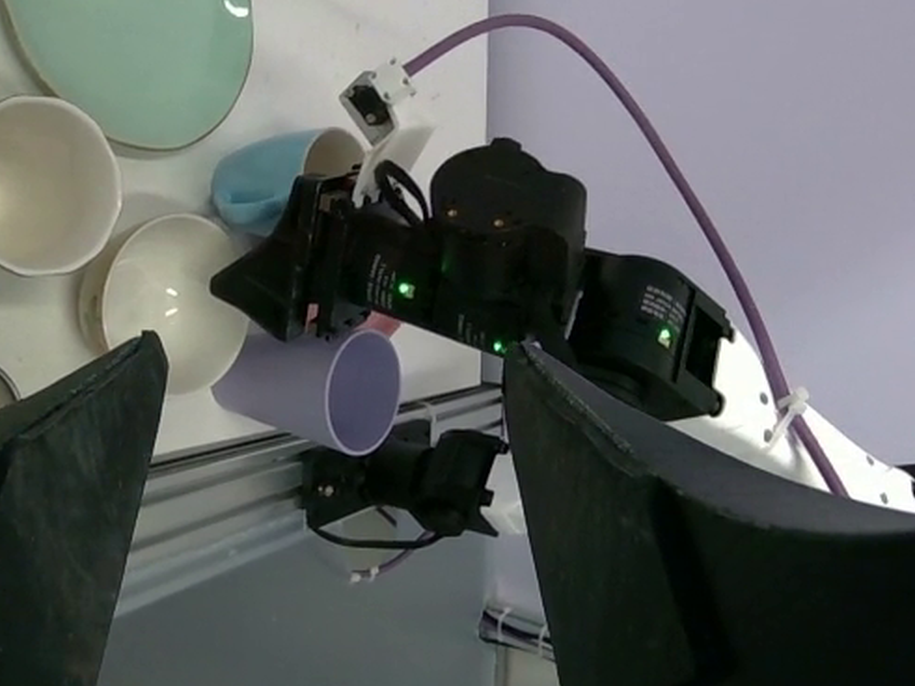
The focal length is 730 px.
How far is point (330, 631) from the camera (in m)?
0.68
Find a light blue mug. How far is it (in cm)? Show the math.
Position in the image: (254, 178)
Endpoints: (222, 215), (331, 128)
Span in pixels = sqrt((331 - 222)^2 + (215 - 128)^2) = 139 px
Real span ≈ 10.0 cm
Distance = focal length * real span / span in pixels = 730 * 10.0 / 139 = 52.5 cm
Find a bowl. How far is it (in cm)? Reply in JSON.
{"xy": [150, 280], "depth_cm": 51.6}
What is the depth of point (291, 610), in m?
0.64
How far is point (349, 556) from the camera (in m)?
0.70
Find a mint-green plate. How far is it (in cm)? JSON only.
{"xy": [146, 47], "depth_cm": 49.8}
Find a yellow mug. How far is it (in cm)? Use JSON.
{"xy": [13, 185], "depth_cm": 39.6}
